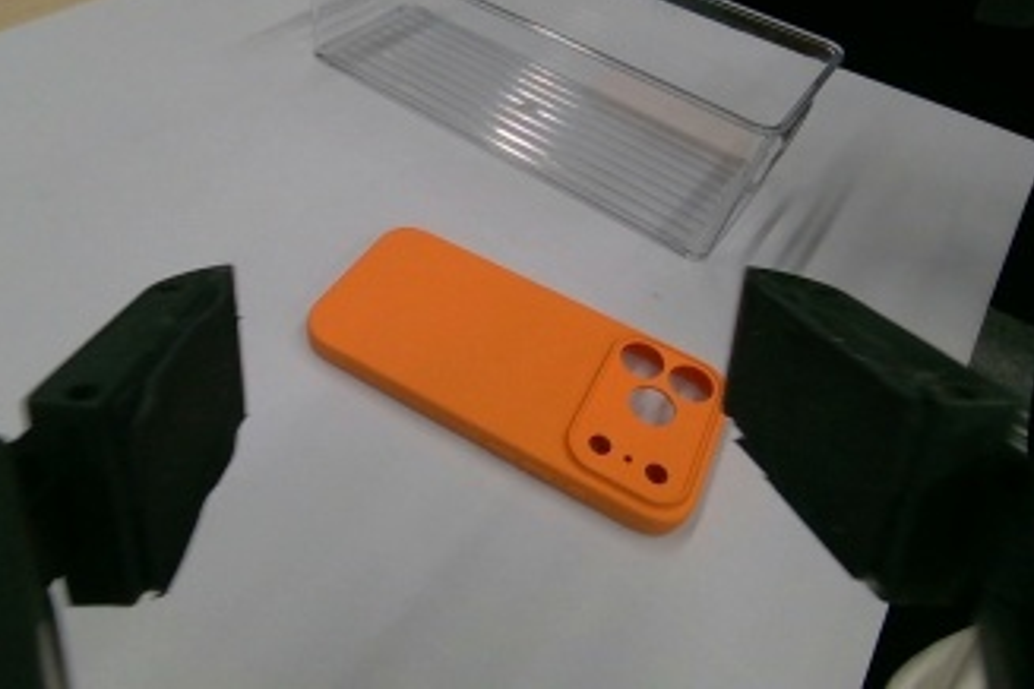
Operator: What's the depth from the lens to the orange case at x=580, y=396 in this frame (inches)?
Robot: 9.8
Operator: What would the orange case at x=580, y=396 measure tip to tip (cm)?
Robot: 15.2
